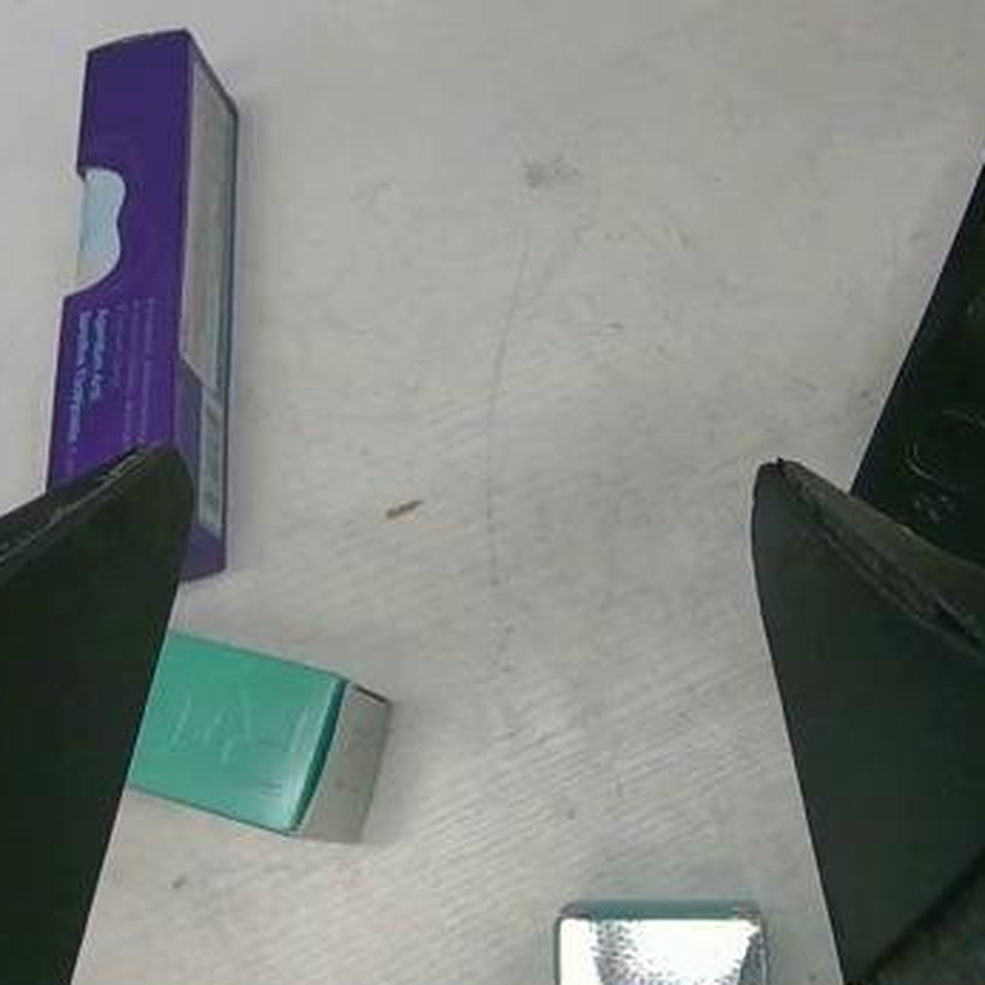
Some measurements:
Distance from the jaw tips to the purple carton @ 146,320 along the approach axis?
Roughly 14.2 centimetres.
Would the gripper have to move left or right to meet the purple carton @ 146,320?
Left, that's it.
